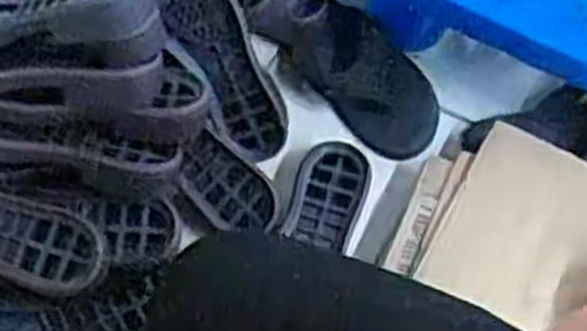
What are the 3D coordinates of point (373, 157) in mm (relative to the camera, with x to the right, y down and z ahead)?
(85, -9, 992)

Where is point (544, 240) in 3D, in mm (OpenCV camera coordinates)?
(239, 71, 899)

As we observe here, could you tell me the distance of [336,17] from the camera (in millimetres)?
1033

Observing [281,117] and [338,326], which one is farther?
[281,117]

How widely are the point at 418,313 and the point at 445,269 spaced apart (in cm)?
25.5

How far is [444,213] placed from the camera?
0.909 m

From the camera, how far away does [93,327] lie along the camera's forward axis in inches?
31.78

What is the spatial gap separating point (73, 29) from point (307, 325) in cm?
31.1

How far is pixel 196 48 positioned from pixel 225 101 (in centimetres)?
6.2

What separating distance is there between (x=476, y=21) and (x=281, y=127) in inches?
8.72

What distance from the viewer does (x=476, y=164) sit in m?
0.932

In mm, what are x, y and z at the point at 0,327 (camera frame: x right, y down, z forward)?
(-256, 142, 781)

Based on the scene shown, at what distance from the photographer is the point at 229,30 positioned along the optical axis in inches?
36.24

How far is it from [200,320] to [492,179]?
377mm

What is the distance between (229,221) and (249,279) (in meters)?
0.228

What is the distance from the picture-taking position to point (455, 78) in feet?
3.413

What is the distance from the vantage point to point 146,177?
31.29 inches

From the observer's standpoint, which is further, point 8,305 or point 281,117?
point 281,117

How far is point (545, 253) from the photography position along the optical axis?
2.927ft

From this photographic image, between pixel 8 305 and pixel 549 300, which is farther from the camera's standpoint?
pixel 549 300

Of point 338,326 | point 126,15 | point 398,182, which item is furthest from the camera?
point 398,182

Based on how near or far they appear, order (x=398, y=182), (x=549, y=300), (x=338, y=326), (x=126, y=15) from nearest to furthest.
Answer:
1. (x=338, y=326)
2. (x=126, y=15)
3. (x=549, y=300)
4. (x=398, y=182)

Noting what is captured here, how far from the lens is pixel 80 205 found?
0.789 m
